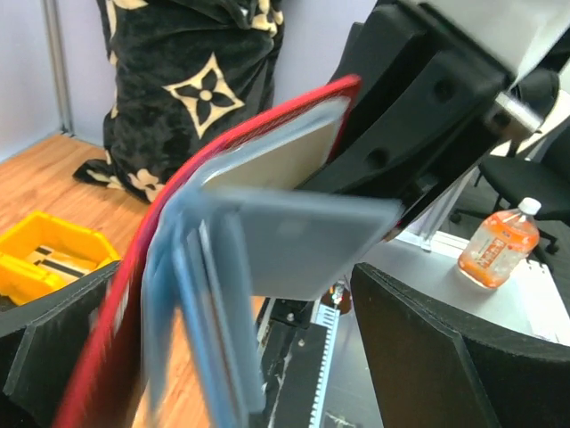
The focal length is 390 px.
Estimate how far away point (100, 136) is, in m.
1.085
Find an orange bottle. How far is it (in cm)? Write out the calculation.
Location: (504, 240)
Edges: (470, 278), (538, 201)
Size in the image = sqrt((538 - 470)**2 + (278 - 201)**2) = 103 px
Actual size ~ 20.2 cm
Distance = focal length * actual size / size in the image = 390 * 20.2 / 103 = 76.5 cm
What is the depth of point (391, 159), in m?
0.144
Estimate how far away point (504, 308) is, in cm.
78.4
